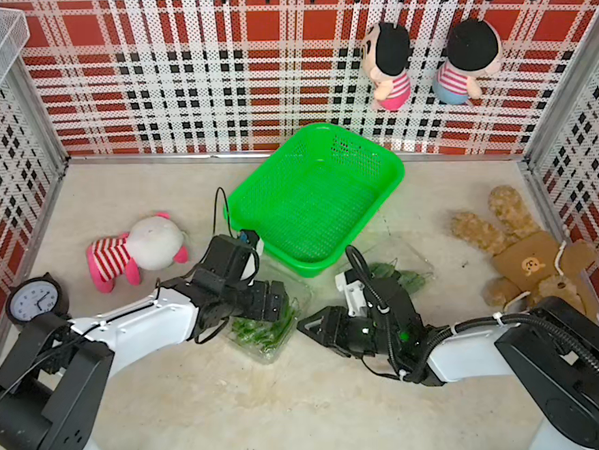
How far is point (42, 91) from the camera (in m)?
1.126
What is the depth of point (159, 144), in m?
1.271
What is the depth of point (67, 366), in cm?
50.3
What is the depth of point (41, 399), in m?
0.476
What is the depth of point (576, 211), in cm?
111.5
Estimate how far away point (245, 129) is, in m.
1.245
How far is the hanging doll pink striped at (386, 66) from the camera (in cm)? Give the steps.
True span ≈ 17.1 cm
Edges: (384, 21), (388, 110)
Span in the image = √((388 − 384)² + (110 − 21)²) = 89 px
Focal length ≈ 500 px
Depth = focal length × true span / span in the image = 500 × 17.1 / 89 = 96.1 cm
